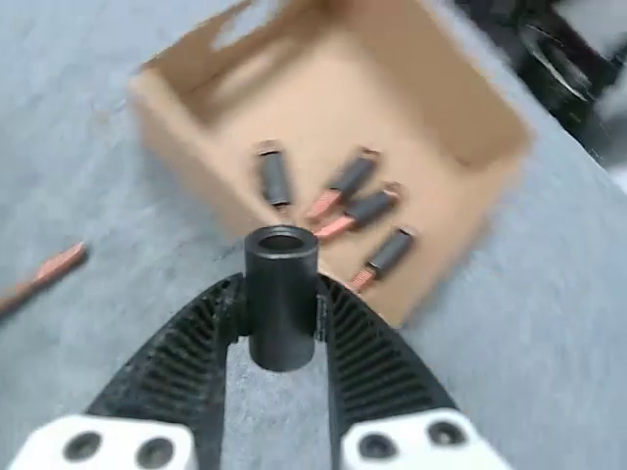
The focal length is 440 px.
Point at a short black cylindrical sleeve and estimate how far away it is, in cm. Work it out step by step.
Location: (282, 338)
Edges: (281, 225), (281, 371)
Span in pixels = 371 - 225 = 146 px
Physical span: about 4.3 cm
Depth = focal length * physical span / span in pixels = 440 * 4.3 / 146 = 13.0 cm
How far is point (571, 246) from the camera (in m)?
0.374
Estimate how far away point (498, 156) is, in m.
0.327
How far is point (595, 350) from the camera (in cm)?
35.6
